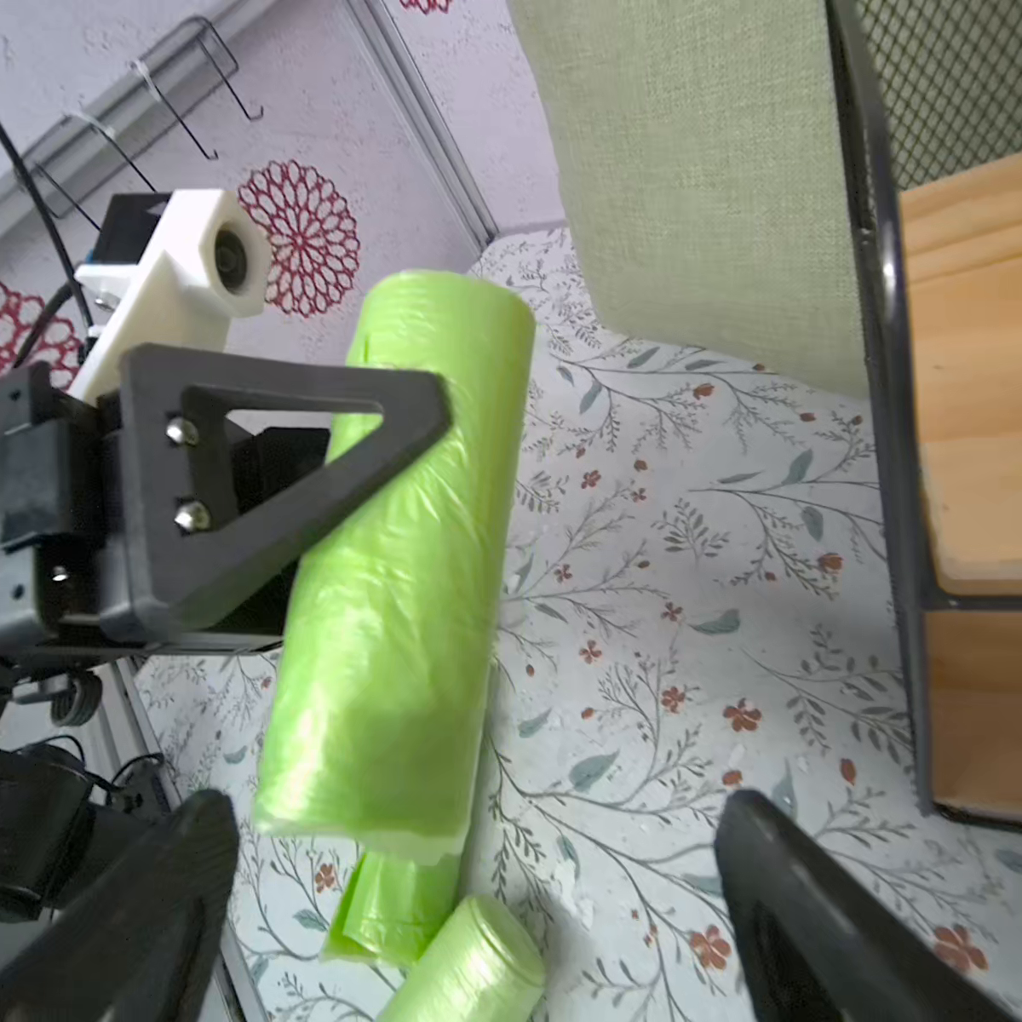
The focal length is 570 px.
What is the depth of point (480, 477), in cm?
13.9
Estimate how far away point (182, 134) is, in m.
0.615
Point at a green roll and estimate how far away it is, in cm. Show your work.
Location: (393, 605)
Opposite edges: (313, 548), (501, 579)
Apparent span = sqrt((501 - 313)^2 + (579 - 548)^2) = 191 px
True span ≈ 4.5 cm
Depth = focal length * true span / apparent span = 570 * 4.5 / 191 = 13.4 cm
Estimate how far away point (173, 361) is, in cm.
13.5
